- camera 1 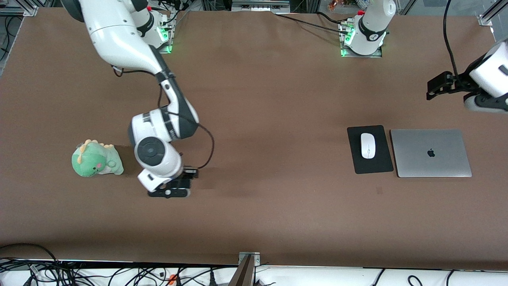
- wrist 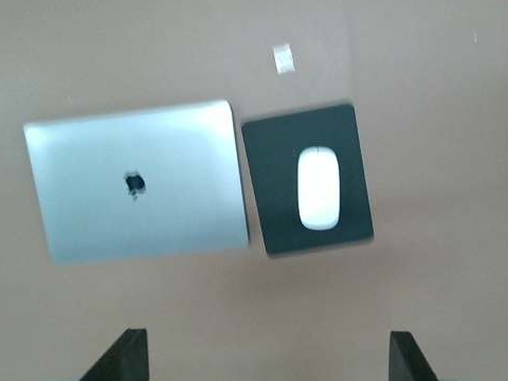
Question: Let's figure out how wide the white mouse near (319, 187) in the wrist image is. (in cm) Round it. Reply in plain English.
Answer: 6 cm or so.

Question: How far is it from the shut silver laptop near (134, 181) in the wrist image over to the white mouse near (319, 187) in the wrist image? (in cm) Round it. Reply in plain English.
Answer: Approximately 27 cm.

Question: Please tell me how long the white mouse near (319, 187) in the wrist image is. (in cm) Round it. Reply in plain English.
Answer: Probably 12 cm.

